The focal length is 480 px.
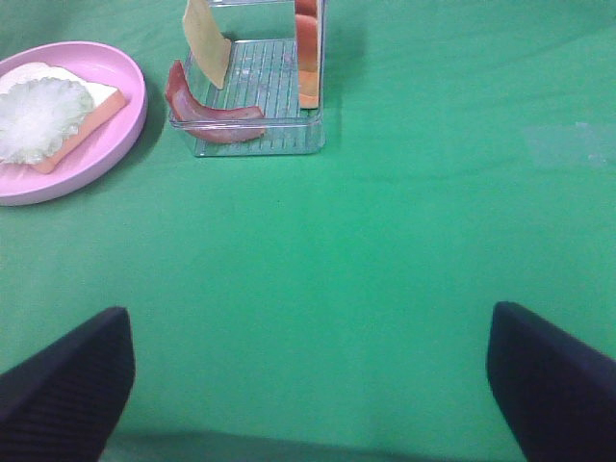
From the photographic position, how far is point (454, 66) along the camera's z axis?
481 millimetres

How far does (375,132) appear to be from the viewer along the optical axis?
0.44 metres

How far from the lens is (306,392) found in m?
0.32

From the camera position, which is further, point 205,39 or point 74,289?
point 205,39

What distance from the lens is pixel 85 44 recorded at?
50.3 centimetres

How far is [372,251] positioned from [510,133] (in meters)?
0.17

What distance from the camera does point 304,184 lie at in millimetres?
415

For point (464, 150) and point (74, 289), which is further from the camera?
point (464, 150)

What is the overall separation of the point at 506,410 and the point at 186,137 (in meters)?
0.38

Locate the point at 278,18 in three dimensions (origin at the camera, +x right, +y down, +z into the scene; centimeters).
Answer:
(-3.4, -22.4, 55.3)

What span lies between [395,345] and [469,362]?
0.05 meters

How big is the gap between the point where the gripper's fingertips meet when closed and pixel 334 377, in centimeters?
21.8

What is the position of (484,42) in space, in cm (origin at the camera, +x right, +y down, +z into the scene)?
(18.1, -17.6, 49.8)

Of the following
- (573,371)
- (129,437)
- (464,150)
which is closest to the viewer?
(573,371)

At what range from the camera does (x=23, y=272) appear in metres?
0.39

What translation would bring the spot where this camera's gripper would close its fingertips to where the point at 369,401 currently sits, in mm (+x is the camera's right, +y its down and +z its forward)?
(39, 90, 193)

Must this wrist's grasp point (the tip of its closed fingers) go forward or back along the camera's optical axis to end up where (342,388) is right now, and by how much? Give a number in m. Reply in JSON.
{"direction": "forward", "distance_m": 0.199}

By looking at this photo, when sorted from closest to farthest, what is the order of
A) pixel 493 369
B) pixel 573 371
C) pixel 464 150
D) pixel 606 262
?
pixel 573 371 < pixel 493 369 < pixel 606 262 < pixel 464 150

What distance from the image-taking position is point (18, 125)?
44.8 cm

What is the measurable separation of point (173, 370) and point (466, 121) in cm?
32.1

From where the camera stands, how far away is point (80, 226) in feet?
1.35

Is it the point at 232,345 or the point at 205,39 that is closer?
the point at 232,345

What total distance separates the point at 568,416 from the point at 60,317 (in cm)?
36.6

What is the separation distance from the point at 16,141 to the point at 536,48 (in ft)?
1.65

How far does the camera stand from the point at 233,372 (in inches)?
13.06

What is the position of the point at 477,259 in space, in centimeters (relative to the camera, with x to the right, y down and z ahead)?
(12.7, 3.4, 36.1)

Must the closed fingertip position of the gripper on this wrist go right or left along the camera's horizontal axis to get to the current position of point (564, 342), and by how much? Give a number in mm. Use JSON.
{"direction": "right", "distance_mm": 50}
